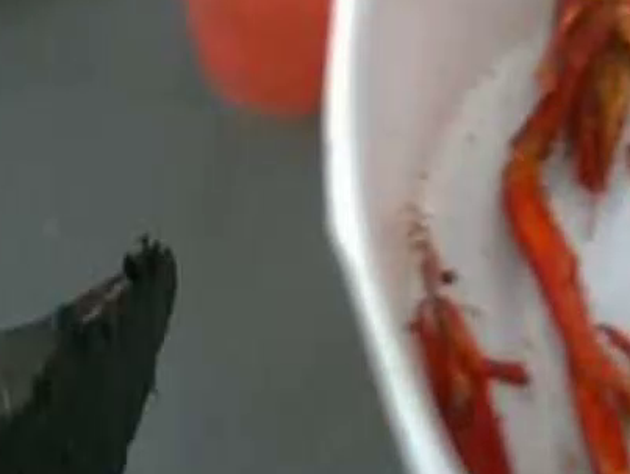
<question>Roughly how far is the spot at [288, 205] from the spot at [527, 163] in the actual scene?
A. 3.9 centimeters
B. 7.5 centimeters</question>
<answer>B. 7.5 centimeters</answer>
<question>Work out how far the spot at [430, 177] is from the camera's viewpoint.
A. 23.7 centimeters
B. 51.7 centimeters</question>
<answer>A. 23.7 centimeters</answer>
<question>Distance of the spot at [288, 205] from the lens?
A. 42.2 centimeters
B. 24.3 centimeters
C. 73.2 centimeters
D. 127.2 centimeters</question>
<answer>B. 24.3 centimeters</answer>
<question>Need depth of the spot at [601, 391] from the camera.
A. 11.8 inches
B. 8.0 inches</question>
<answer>B. 8.0 inches</answer>
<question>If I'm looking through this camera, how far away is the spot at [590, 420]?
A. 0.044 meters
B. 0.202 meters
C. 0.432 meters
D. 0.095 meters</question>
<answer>B. 0.202 meters</answer>
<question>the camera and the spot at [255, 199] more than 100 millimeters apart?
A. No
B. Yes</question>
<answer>B. Yes</answer>
